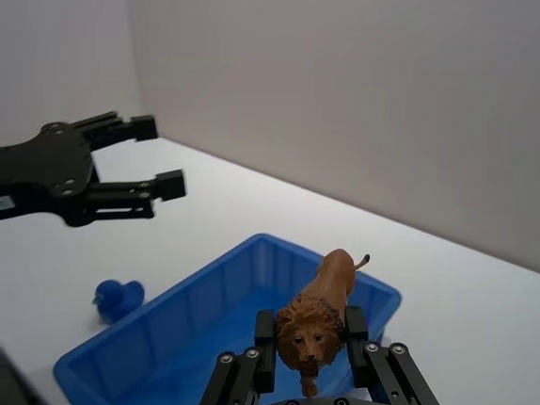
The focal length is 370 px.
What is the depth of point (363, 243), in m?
0.54
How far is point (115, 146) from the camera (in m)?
0.83
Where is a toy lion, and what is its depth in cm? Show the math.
Position in the image: (320, 316)
Edge pixels: (290, 303), (342, 332)
Size in pixels = sqrt((342 - 290)^2 + (332 - 303)^2) = 60 px
True size ≈ 2.6 cm
Distance = focal length * true size / size in pixels = 370 * 2.6 / 60 = 16.0 cm
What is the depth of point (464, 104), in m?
0.47
